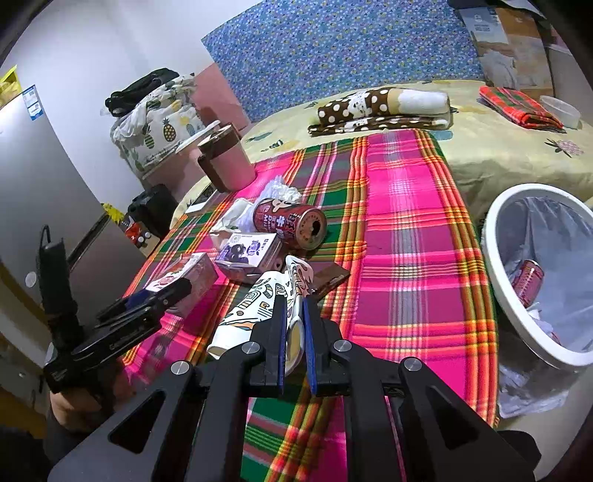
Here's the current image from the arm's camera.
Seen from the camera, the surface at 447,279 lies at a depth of 0.167 m.
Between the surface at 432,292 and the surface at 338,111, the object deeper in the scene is the surface at 338,111.
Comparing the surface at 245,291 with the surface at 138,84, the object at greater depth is the surface at 138,84.
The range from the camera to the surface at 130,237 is 1.031 m.
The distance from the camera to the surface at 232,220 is 0.337 m.
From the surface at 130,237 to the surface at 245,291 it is 1.127 m.
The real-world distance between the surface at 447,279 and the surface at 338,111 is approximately 0.699 m.
